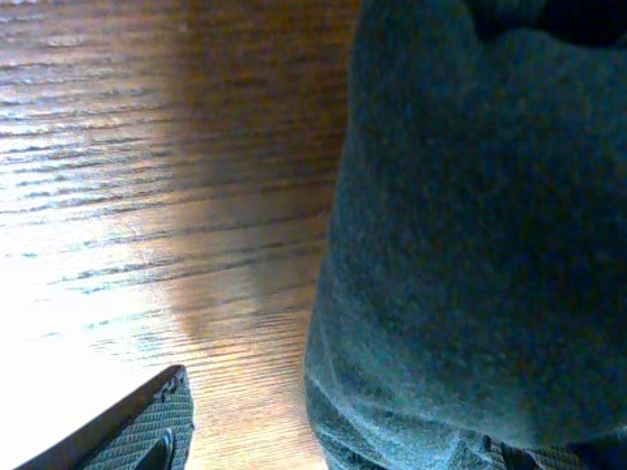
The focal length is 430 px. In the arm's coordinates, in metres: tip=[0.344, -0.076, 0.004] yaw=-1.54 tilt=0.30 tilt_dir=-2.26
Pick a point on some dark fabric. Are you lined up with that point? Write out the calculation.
Dark fabric: pixel (536, 308)
Spot straight below the gripper: (337, 386)
Offset right in the image ≈ 0.023 m
Offset up in the image ≈ 0.042 m
Image right, in the arm's axes = (cos(yaw), sin(yaw)) = (cos(-1.54), sin(-1.54)) = (0.031, -1.000)
Image up, in the arm's axes = (-sin(yaw), cos(yaw)) = (1.000, 0.031)
Move = offset right · image right + offset up · image up = 0.023 · (0.031, -1.000) + 0.042 · (1.000, 0.031) = (0.043, -0.022) m
Target = tip + move = (0.344, -0.076) + (0.043, -0.022) = (0.387, -0.098) m
Length of the move = √(0.043² + (-0.022)²) = 0.048 m
Lined up (within 0.02 m)? 0.048 ≥ 0.02, so no
